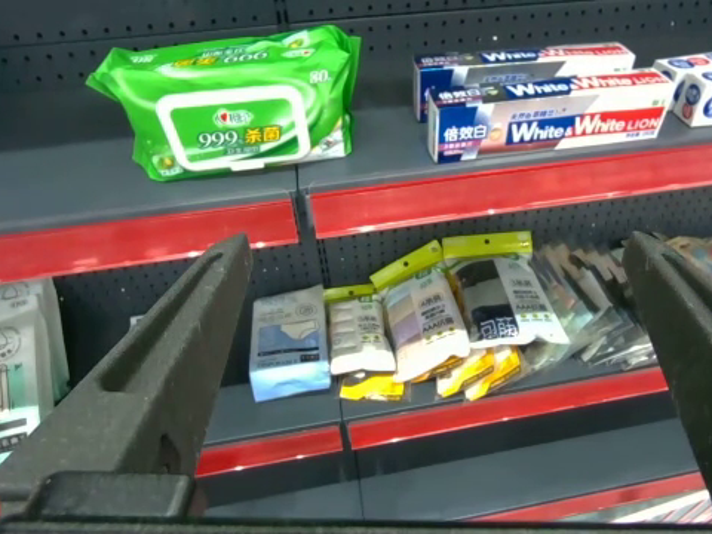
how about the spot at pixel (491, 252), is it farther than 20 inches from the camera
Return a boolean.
true
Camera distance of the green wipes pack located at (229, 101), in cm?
It's roughly 39.3 centimeters from the lens.
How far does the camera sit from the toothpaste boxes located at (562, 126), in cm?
Roughly 41.8 centimeters from the viewpoint.
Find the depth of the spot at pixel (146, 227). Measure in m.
I'd say 0.424 meters.
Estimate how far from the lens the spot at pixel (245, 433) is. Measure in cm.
That's 70.9 centimeters.
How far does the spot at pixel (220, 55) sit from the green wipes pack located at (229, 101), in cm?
Around 4.4 centimeters, point to point.
